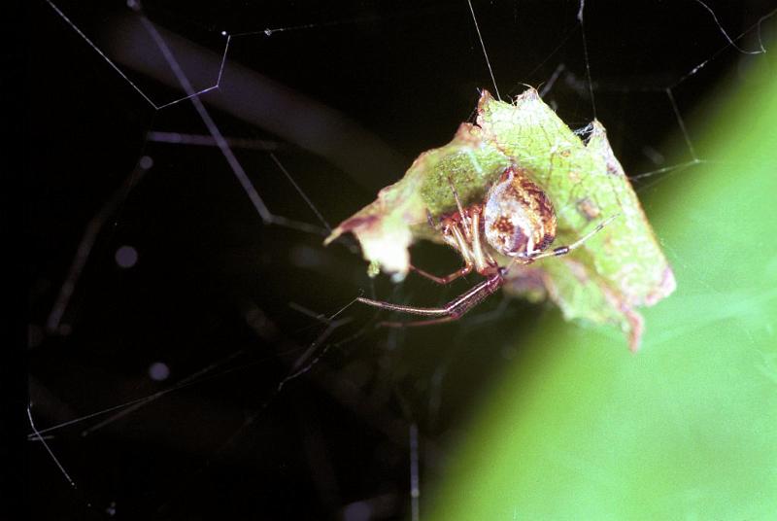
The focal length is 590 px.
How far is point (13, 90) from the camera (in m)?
0.021
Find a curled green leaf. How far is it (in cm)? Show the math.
Position in the image: (571, 193)
Edges: (408, 170), (670, 269)
Apparent size = √((670 − 408)² + (269 − 170)²) = 280 px
Real size ≈ 1.2 cm
Distance = focal length × real size ÷ apparent size = 590 × 1.2 ÷ 280 = 2.5 cm
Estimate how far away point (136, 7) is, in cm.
2.1
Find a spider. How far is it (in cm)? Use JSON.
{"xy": [488, 233], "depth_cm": 2.4}
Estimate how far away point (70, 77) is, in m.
0.021
